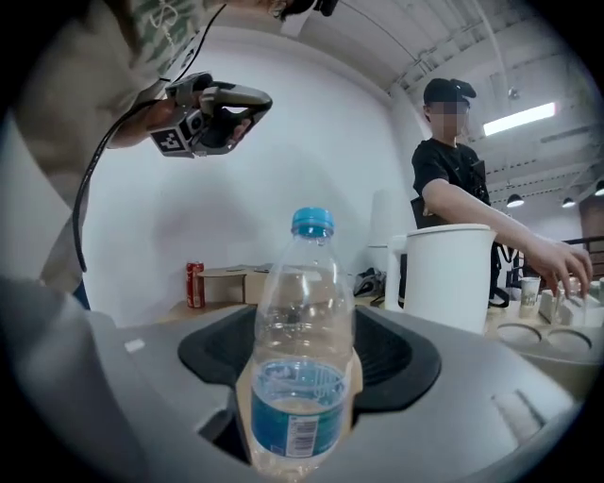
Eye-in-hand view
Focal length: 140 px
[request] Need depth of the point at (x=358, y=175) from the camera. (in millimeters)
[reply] About 765mm
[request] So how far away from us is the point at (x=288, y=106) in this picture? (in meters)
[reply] About 0.620m
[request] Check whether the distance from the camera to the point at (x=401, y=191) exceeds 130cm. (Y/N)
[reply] N
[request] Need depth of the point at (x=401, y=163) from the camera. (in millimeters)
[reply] About 1021mm
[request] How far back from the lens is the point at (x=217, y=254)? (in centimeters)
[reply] About 44.3cm
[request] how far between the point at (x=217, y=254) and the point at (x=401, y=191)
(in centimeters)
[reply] About 124.1cm
